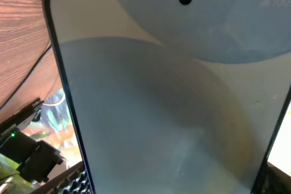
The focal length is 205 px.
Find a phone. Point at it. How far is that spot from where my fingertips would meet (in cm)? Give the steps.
Where the fingertips would meet: at (165, 172), depth ≈ 9.5 cm
Phone: at (179, 112), depth ≈ 7.3 cm
Ahead = object depth - fingertip depth = 7.3 - 9.5 = -2.2 cm
Right of the fingertips ≈ 0.5 cm
Down from the fingertips ≈ -2.9 cm
Straight-line distance = √(ahead² + right² + down²) = √((-2.2)² + 0.5² + (-2.9)²) = 3.7 cm
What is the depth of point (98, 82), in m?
0.068
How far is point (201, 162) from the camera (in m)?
0.083
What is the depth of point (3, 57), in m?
0.306
